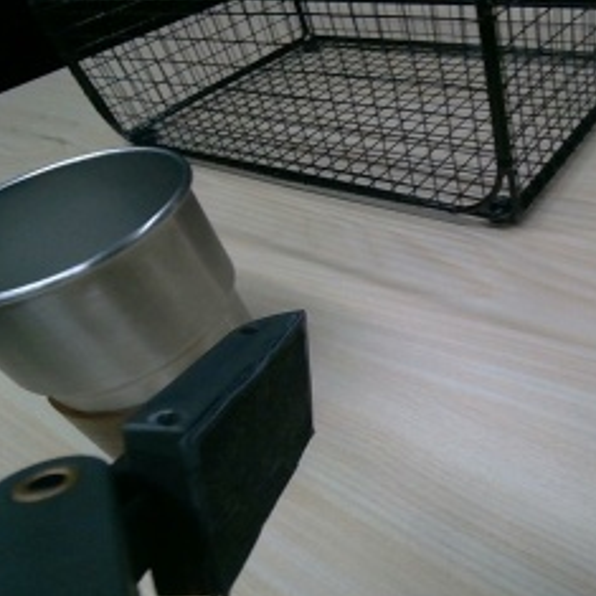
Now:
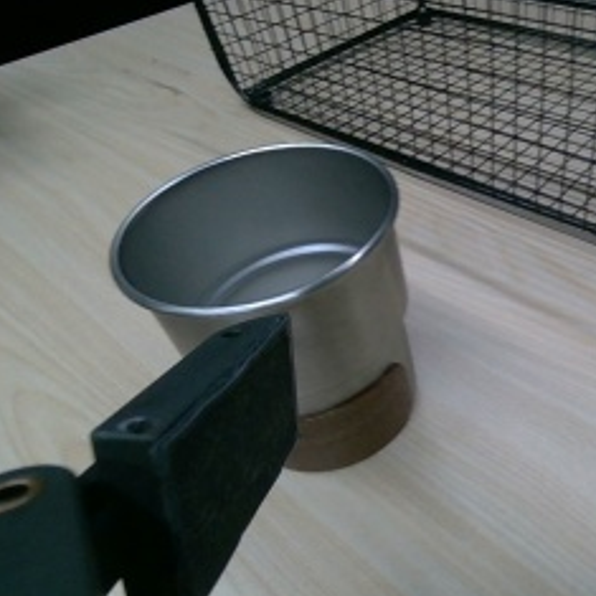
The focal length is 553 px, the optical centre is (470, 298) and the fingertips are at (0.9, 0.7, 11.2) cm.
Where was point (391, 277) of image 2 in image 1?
[195, 251]
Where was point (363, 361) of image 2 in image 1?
[188, 340]
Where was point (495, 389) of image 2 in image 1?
[350, 366]
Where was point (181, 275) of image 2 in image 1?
out of view
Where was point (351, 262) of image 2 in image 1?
[139, 233]
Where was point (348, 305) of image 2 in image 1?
[154, 281]
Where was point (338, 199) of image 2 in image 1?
[150, 197]
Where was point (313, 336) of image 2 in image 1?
[123, 311]
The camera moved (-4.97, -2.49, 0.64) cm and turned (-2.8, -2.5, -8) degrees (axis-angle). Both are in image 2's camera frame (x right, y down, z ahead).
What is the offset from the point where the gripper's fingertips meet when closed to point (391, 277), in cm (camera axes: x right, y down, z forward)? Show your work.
Same point in image 1: (195, 251)
Lens distortion: small
With the camera's turn undone = (195, 251) rotated by (2.8, 2.5, 8) degrees = (234, 189)
Parallax in x = 234 - 391 = -157 px
Pixels from centre = 234 - 470 = -236 px
Depth = (focal length * move right - pixels from centre * move ahead) / parallax = (553 * (-4.97) - (-236) * 0.64) / (-157) = (-2748.41 - (-151.04)) / (-157) = -2597.37 / (-157) = 16.5 cm
Right of the camera = (x - centre x) * depth / focal length = (391 - 470) * 16.5 / 553 = -2.4 cm
Down from the camera = (y - centre y) * depth / focal length = (277 - 298) * 16.5 / 553 = -0.6 cm
From the fingertips = (right, down, depth) - fingertips = (-2.4, -0.6, 16.5) - (0.9, 0.7, 11.2) = (-3.3, -1.3, 5.3) cm
Would closing now pinch that exact spot? no
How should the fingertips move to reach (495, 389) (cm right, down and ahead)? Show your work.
Same point in image 1: (350, 366)
Lens distortion: small
With the camera's turn undone = (350, 366) rotated by (2.8, 2.5, 8) degrees = (369, 323)
Parallax in x = 369 - 495 = -126 px
Pixels from centre = 369 - 470 = -101 px
Depth = (focal length * move right - pixels from centre * move ahead) / parallax = (553 * (-4.97) - (-101) * 0.64) / (-126) = (-2748.41 - (-64.64)) / (-126) = -2683.77 / (-126) = 21.3 cm
Right of the camera = (x - centre x) * depth / focal length = (495 - 470) * 21.3 / 553 = 1.0 cm
Down from the camera = (y - centre y) * depth / focal length = (389 - 298) * 21.3 / 553 = 3.5 cm
From the fingertips = (right, down, depth) - fingertips = (1.0, 3.5, 21.3) - (0.9, 0.7, 11.2) = (0.1, 2.8, 10.1) cm
Would closing now pinch that exact spot? no
